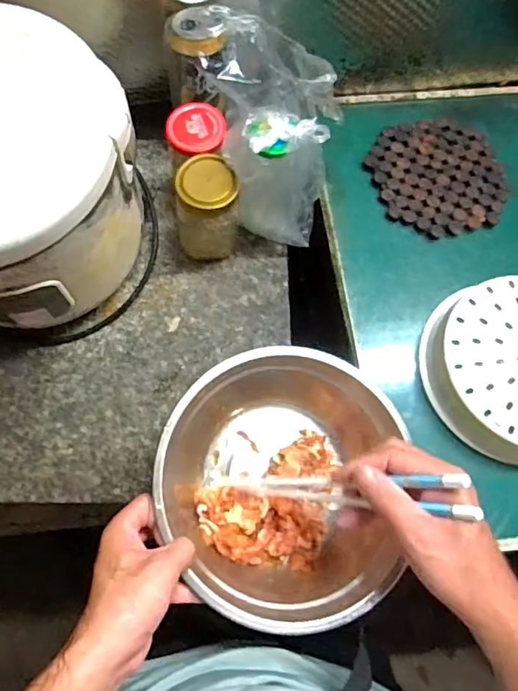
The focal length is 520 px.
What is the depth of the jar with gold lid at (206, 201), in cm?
60.3
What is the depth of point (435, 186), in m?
0.673
